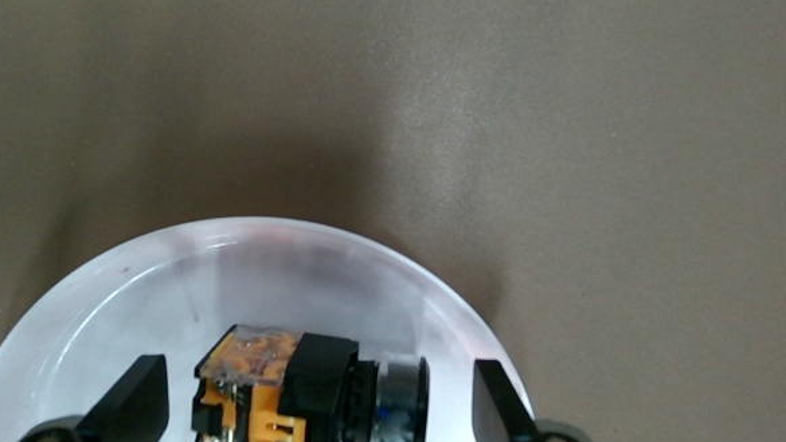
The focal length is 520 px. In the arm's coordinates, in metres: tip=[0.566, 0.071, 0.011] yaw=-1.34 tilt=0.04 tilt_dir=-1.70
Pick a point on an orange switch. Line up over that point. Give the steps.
Orange switch: at (309, 410)
Going straight down, the gripper lands at: (325, 371)
Offset right in the image: about -0.004 m
Offset up in the image: about -0.001 m
Image right, in the arm's axes = (cos(yaw), sin(yaw)) = (cos(-1.34), sin(-1.34)) = (0.229, -0.973)
Image up, in the arm's axes = (-sin(yaw), cos(yaw)) = (0.973, 0.229)
Move = offset right * image right + offset up * image up = -0.004 * (0.229, -0.973) + (-0.001) * (0.973, 0.229) = (-0.002, 0.004) m
Target = tip + move = (0.566, 0.071) + (-0.002, 0.004) = (0.564, 0.075) m
Length of the move = sqrt((-0.002)^2 + 0.004^2) = 0.004 m
Lined up already (within 0.02 m)? 0.004 < 0.02, so yes
